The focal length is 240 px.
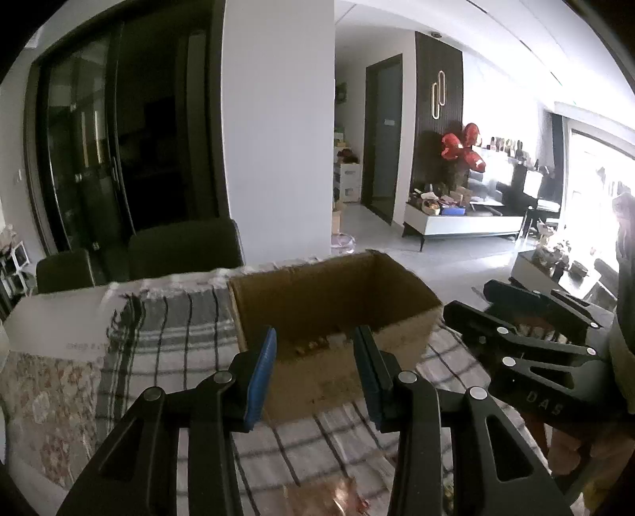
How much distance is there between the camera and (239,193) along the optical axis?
122.0cm

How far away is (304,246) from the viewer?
149.7cm

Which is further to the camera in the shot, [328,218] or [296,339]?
[328,218]

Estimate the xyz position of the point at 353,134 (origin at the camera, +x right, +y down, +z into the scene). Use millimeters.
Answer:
(592, -2056, 3275)

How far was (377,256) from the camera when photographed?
367mm

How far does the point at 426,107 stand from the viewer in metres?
1.817

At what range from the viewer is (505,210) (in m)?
2.485

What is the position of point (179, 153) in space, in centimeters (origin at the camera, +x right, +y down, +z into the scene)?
(-80.7, -69.9, 117.5)

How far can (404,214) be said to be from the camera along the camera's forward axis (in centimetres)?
239.0

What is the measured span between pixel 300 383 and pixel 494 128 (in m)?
3.420

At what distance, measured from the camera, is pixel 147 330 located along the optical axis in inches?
15.92

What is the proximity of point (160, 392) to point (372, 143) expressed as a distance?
3.542 m

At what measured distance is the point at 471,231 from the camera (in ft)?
7.451

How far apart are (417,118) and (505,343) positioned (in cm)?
251.0

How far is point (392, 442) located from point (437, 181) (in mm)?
2649

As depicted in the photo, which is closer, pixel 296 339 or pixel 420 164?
pixel 296 339

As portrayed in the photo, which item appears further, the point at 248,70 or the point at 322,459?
the point at 248,70

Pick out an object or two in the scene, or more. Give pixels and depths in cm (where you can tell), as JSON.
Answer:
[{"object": "checked cloth", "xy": [171, 337], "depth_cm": 39.6}, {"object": "floral cloth", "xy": [48, 397]}, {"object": "open cardboard box", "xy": [337, 302], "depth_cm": 38.6}]
